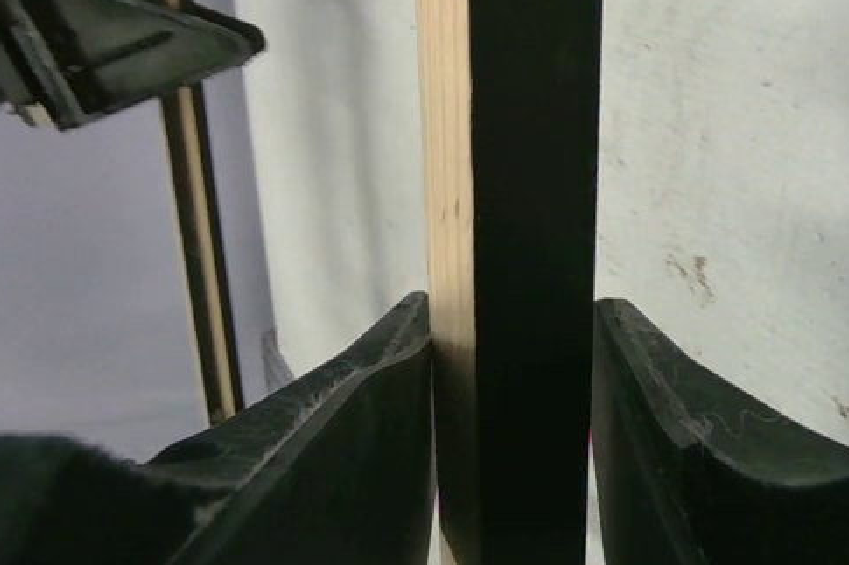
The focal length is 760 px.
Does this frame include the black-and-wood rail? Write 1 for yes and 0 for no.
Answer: 1
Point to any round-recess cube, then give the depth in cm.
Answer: I can't see the round-recess cube here.
